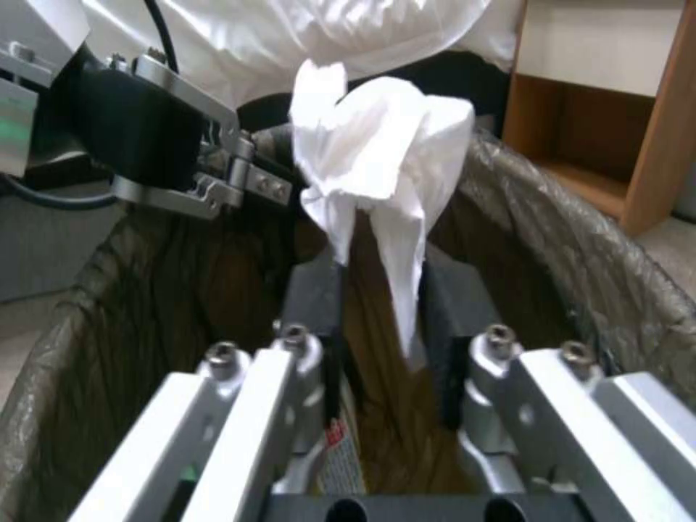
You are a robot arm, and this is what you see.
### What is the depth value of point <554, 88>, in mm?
Point <554, 88> appears at a camera distance of 1078 millimeters.

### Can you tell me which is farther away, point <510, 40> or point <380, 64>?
Of point <510, 40> and point <380, 64>, the one farther from the camera is point <510, 40>.

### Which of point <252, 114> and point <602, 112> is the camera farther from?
Out of point <252, 114> and point <602, 112>, the one further from the camera is point <602, 112>.

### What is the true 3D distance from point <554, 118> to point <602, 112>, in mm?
The estimated distance from point <602, 112> to point <554, 118> is 129 millimeters.

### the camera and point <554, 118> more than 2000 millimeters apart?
no

